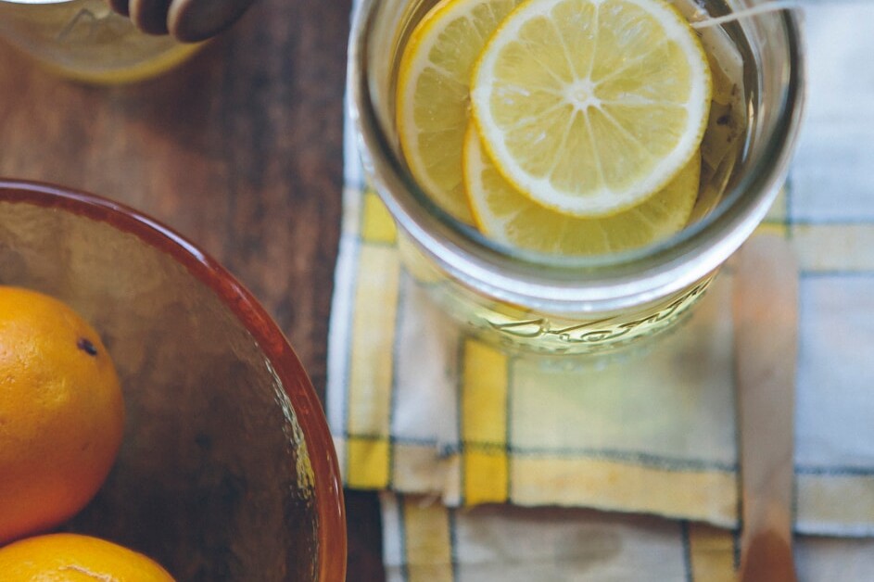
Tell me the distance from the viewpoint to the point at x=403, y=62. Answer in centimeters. It's 34.3 centimeters away.
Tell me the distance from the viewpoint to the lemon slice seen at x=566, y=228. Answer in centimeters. It's 33.7 centimeters away.
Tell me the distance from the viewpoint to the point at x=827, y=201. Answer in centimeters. It's 40.1 centimeters away.
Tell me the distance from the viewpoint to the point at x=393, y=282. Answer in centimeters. It's 40.5 centimeters away.
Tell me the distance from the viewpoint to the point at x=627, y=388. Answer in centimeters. It's 39.5 centimeters away.
